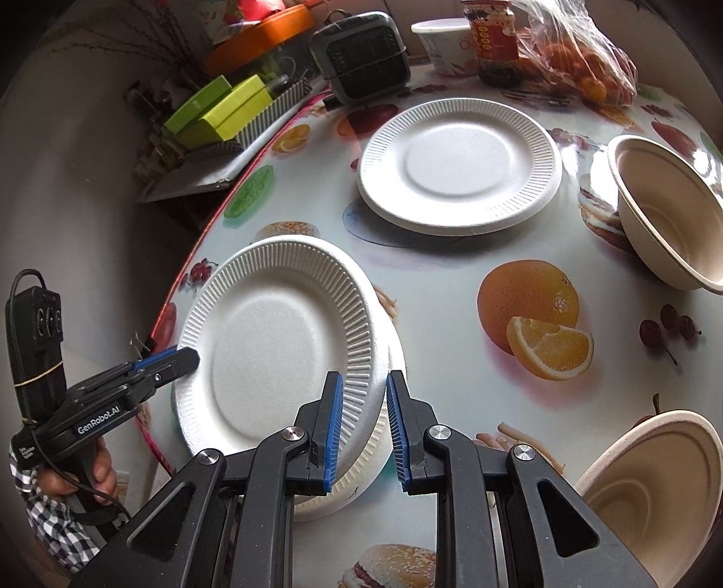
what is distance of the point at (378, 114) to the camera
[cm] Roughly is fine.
29cm.
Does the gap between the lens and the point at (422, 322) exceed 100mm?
Yes.
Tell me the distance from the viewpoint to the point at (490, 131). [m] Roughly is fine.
0.20m.
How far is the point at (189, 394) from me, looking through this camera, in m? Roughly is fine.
0.18m.
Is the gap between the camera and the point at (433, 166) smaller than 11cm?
No.
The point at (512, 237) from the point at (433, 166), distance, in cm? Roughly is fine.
10cm.
